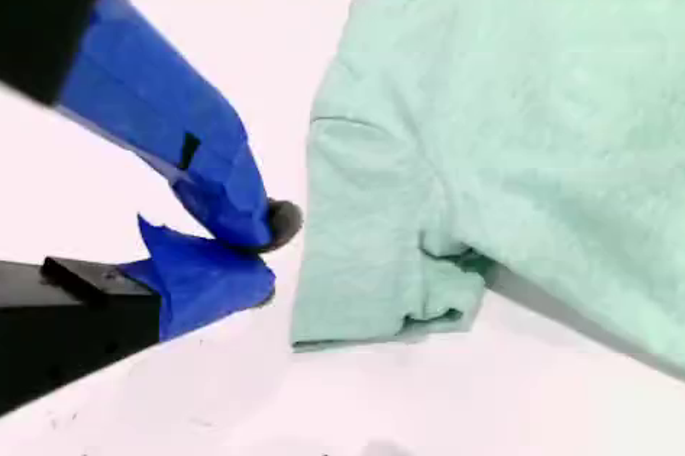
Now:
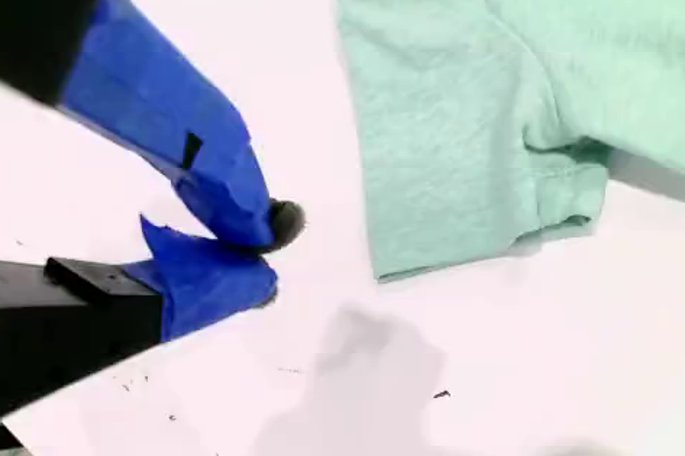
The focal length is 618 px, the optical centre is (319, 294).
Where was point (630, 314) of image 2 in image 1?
[482, 398]
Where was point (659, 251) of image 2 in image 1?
[511, 346]
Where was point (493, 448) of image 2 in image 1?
out of view
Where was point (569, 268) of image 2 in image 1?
[443, 354]
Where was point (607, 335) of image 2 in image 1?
[461, 414]
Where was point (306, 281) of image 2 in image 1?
[236, 346]
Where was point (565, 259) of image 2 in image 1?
[441, 346]
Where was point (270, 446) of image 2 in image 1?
out of view
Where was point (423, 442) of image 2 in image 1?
out of view
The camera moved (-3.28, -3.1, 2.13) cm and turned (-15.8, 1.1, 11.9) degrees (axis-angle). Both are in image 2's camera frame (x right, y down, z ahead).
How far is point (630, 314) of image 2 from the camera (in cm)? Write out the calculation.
In image 1: (482, 398)
Lens distortion: too large to triangulate
Depth by eye ~ 15.2 cm
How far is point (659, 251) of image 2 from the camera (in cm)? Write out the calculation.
In image 1: (511, 346)
Lens distortion: too large to triangulate
Depth by eye ~ 14.9 cm
